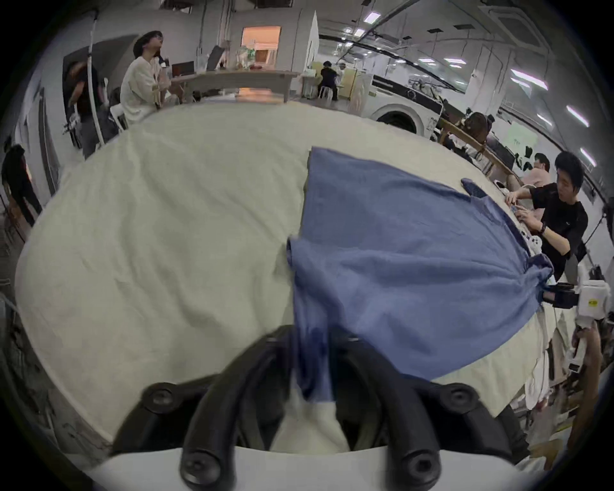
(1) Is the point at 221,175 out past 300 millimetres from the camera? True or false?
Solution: false
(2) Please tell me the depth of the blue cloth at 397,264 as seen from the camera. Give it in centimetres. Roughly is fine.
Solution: about 17 centimetres
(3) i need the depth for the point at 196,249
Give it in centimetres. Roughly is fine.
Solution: about 16 centimetres
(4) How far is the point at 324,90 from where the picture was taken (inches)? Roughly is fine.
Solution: about 164 inches
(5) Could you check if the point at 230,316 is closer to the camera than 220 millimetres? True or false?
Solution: true
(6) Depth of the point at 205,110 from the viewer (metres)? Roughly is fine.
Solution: about 0.52 metres
